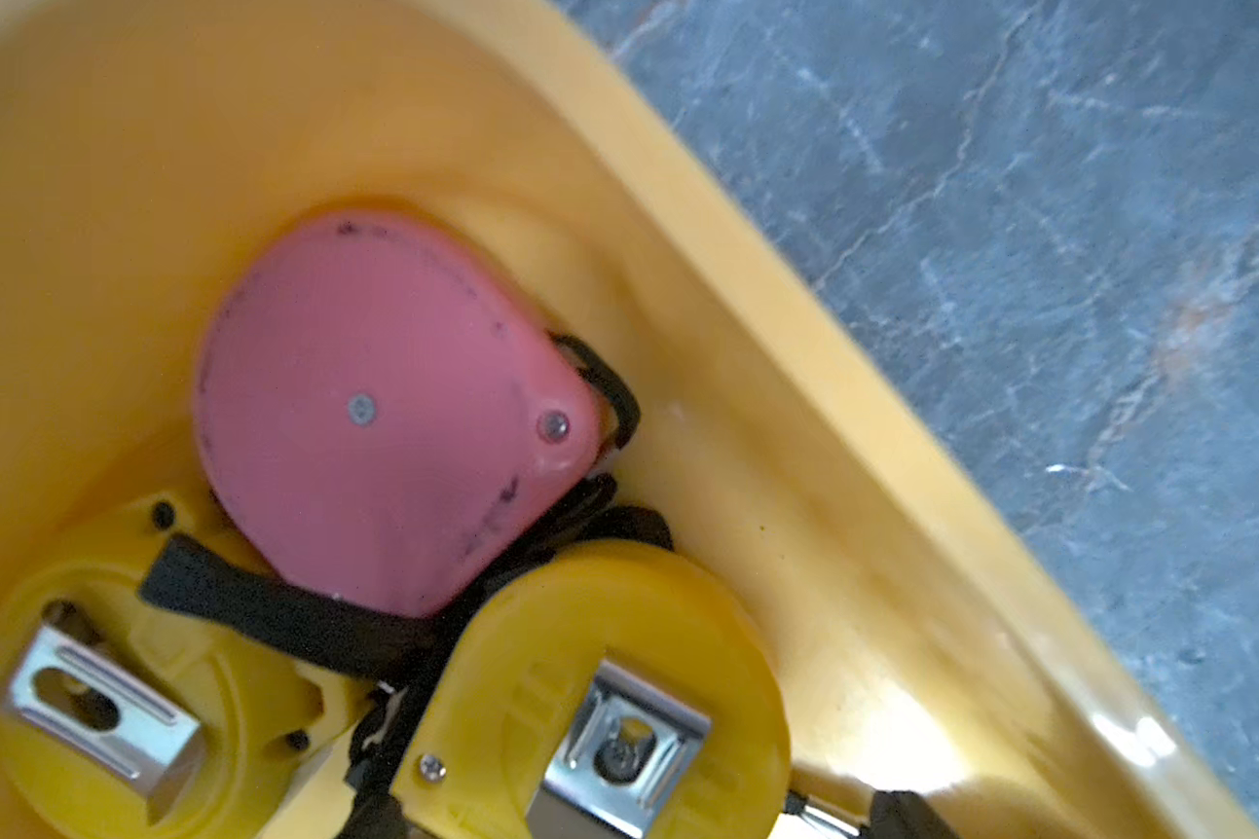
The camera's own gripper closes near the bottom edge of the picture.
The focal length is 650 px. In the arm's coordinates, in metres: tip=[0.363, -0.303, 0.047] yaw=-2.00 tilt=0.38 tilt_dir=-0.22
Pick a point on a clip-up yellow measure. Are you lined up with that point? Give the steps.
Clip-up yellow measure: at (598, 754)
Spot straight below the gripper: (630, 828)
Error right in the image: about -0.005 m
Error up in the image: about 0.010 m
Image right, in the arm's axes = (cos(yaw), sin(yaw)) = (cos(-2.00), sin(-2.00)) = (-0.416, -0.909)
Image up, in the arm's axes = (-sin(yaw), cos(yaw)) = (0.909, -0.416)
Move = error right * image right + error up * image up = -0.005 * (-0.416, -0.909) + 0.010 * (0.909, -0.416) = (0.011, 0.000) m
New position = tip + move = (0.363, -0.303) + (0.011, 0.000) = (0.374, -0.303) m
Distance to move = sqrt(0.011^2 + 0.000^2) = 0.011 m
Lined up (within 0.02 m)? 0.011 < 0.02, so yes
